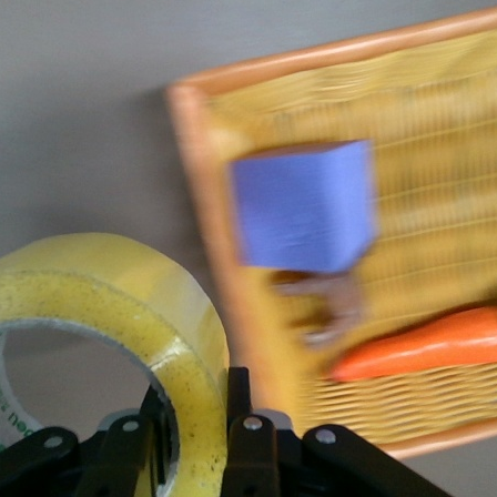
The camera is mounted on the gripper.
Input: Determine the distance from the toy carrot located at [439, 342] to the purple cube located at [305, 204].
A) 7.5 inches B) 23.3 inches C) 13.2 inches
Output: A
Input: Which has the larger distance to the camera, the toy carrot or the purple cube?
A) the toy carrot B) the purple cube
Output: A
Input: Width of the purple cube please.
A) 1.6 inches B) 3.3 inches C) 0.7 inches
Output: B
